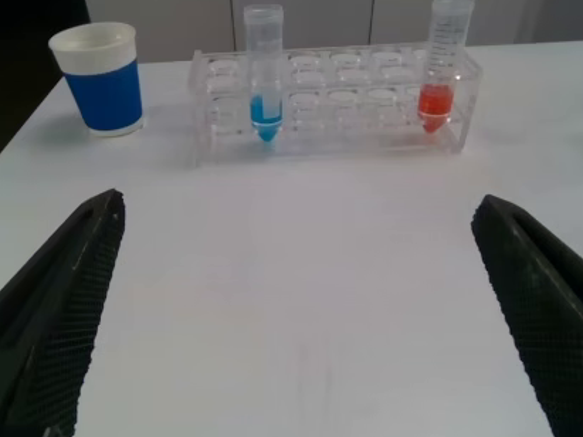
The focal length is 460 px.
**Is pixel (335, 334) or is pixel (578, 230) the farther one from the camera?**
pixel (578, 230)

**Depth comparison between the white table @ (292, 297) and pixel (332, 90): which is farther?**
pixel (332, 90)

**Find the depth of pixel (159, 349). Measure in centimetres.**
26.2

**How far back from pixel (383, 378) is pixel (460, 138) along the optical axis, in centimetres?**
16.5

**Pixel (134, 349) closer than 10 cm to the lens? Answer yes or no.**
no

